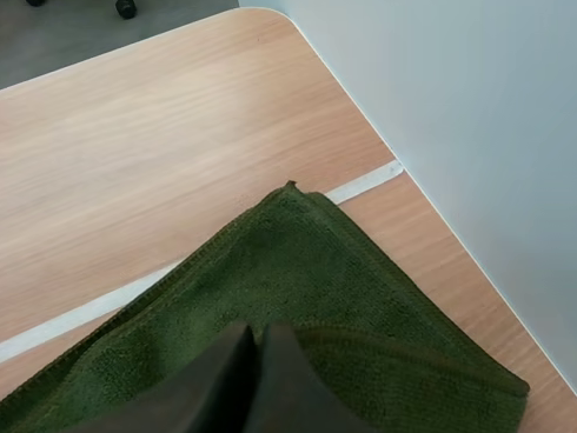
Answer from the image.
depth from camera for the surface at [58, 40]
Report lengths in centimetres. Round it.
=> 155 centimetres.
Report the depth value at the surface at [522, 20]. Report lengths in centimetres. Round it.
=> 15 centimetres.
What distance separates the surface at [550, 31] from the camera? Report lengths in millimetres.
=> 144 millimetres.
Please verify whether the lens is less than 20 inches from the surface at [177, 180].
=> Yes.
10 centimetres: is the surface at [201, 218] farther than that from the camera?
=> Yes.
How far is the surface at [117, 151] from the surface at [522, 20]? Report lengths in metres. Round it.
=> 0.28 metres.
